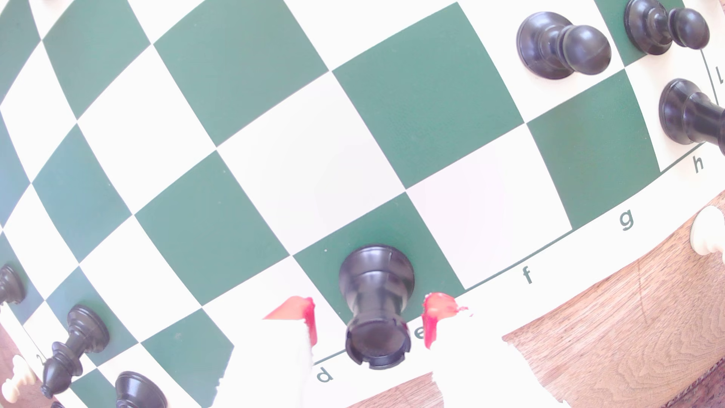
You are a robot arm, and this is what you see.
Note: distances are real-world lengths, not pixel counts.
The Euclidean distance from the point at (682, 301) to the point at (420, 93) measures 131 millimeters.
Measured from the camera, the point at (245, 236) is 128 millimeters away.
Seen from the camera, the point at (682, 301) lies at a depth of 144 millimeters.
distance from the point at (245, 236) to the point at (542, 237) is roughly 85 millimeters
The camera sees the point at (542, 237) at a depth of 129 millimeters.
The point at (461, 51) lies at a distance from the point at (214, 74) of about 64 millimeters.
In camera coordinates, the point at (461, 51) has a depth of 110 millimeters.
